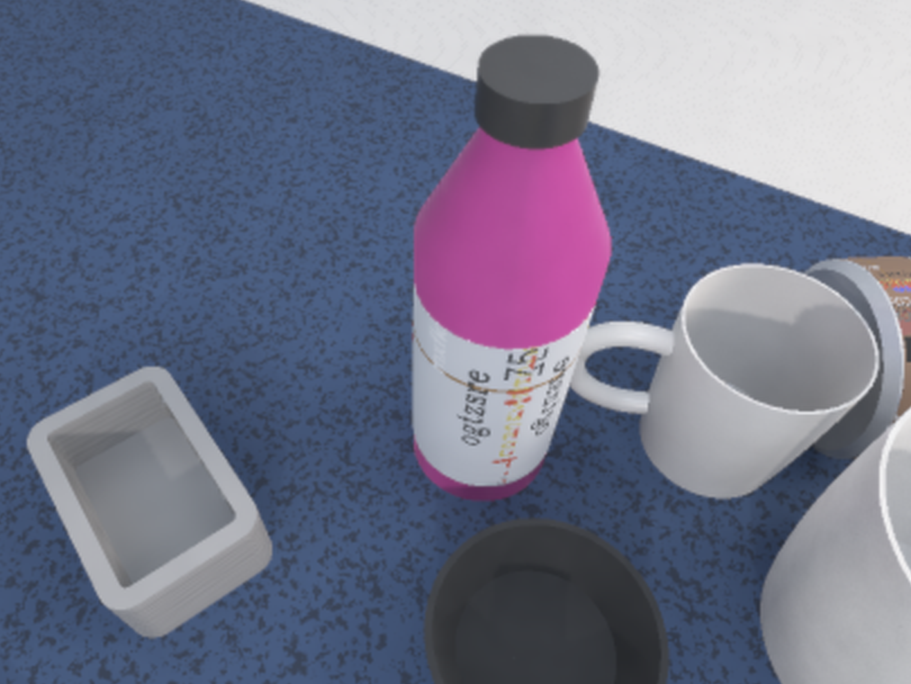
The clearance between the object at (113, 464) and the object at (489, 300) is 7.3 cm.
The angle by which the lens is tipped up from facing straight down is 37 deg.
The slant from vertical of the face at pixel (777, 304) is 2 deg.
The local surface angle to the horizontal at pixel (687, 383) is 88 deg.
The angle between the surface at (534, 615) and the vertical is 90 deg.
